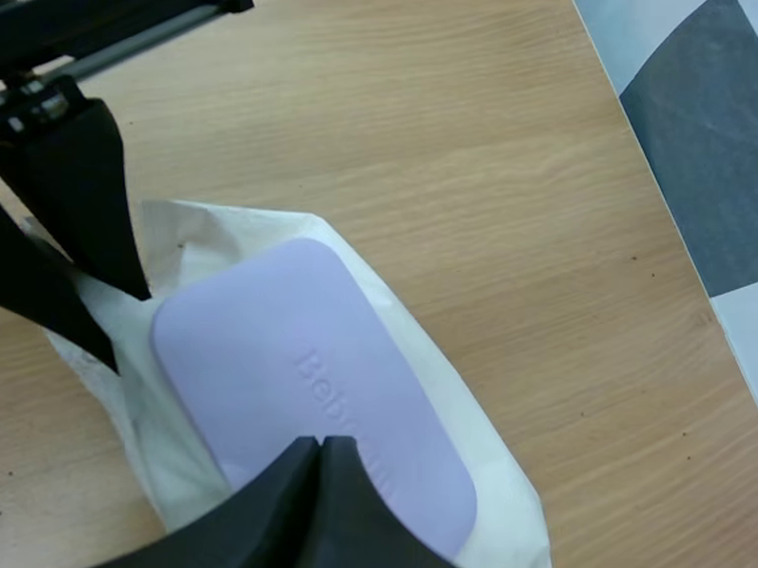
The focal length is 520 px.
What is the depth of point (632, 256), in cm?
30.6
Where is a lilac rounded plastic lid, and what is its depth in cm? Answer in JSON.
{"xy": [275, 352], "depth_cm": 13.4}
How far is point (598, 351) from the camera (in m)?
0.282
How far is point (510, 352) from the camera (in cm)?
26.6
